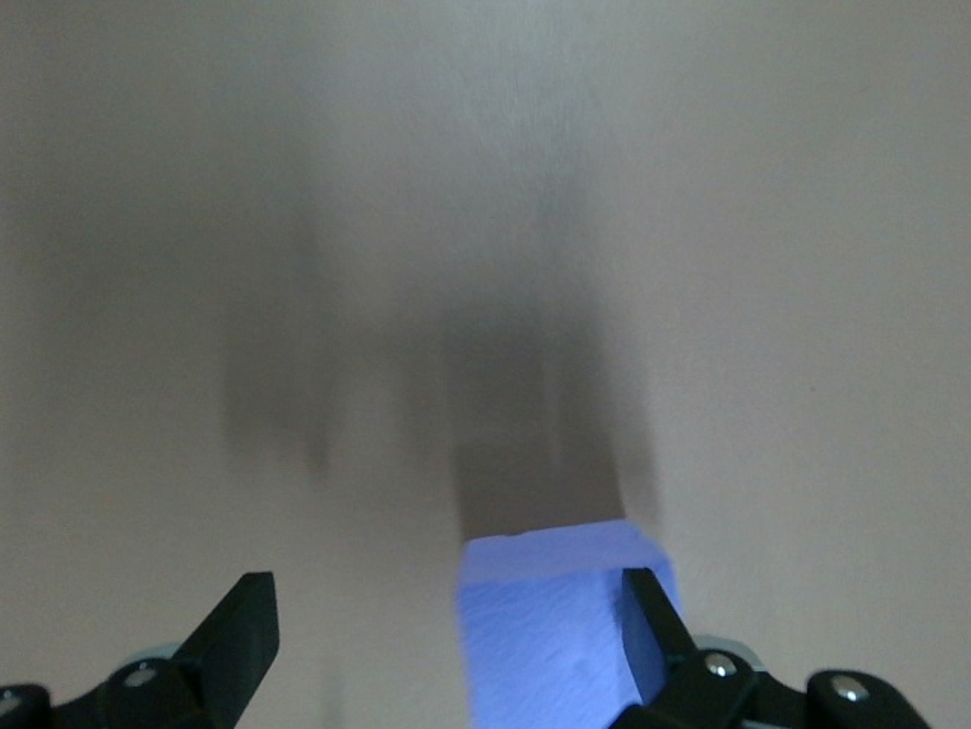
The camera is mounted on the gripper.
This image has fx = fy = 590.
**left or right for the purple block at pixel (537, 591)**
Right

